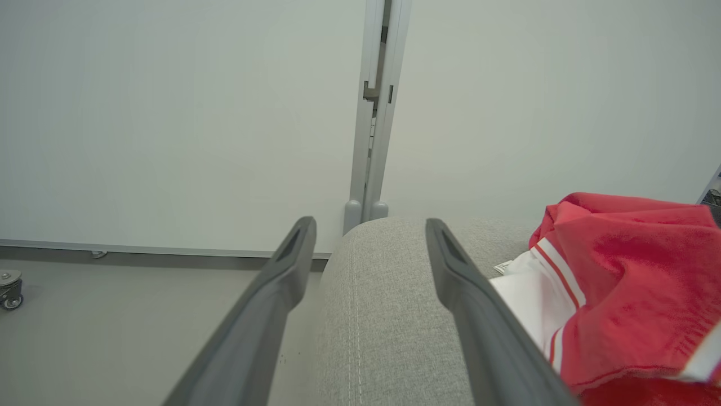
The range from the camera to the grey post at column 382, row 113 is 57.9 cm.
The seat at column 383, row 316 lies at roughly 23.1 cm from the camera.
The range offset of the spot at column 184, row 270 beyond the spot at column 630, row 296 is 58.9 cm.
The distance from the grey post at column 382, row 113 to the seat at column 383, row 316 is 44.8 cm.
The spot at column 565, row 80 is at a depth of 57.6 cm.
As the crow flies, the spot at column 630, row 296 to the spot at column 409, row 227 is 23.3 cm.
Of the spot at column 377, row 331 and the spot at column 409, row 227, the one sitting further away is the spot at column 409, row 227.
